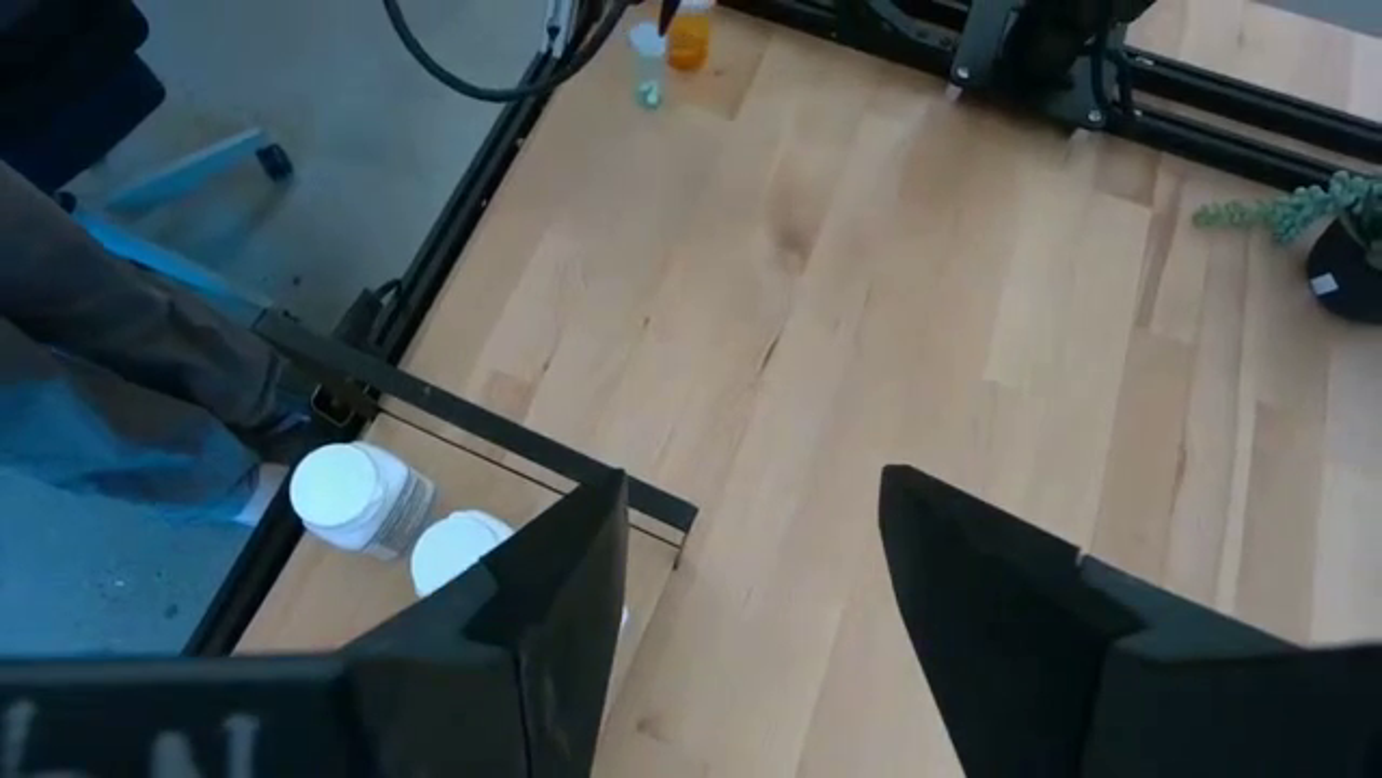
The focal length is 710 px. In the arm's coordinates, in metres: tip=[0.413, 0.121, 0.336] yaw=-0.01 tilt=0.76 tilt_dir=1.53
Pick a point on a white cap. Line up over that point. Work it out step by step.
White cap: pixel (467, 532)
Where the gripper would land: (690, 639)
Error right in the picture ≈ -0.105 m
Error up in the picture ≈ 0.037 m
Picture right, in the arm's axes = (cos(yaw), sin(yaw)) = (cos(-0.01), sin(-0.01)) = (1.000, -0.010)
Picture up, in the arm's axes = (-sin(yaw), cos(yaw)) = (0.010, 1.000)
Move = error right × picture right + error up × picture up = -0.105 × (1.000, -0.010) + 0.037 × (0.010, 1.000) = (-0.105, 0.038) m
New position = tip + move = (0.413, 0.121) + (-0.105, 0.038) = (0.308, 0.159) m
Distance to move = √((-0.105)² + 0.038²) = 0.112 m
Lined up to begin with (within 0.02 m)? 0.112 ≥ 0.02, so no
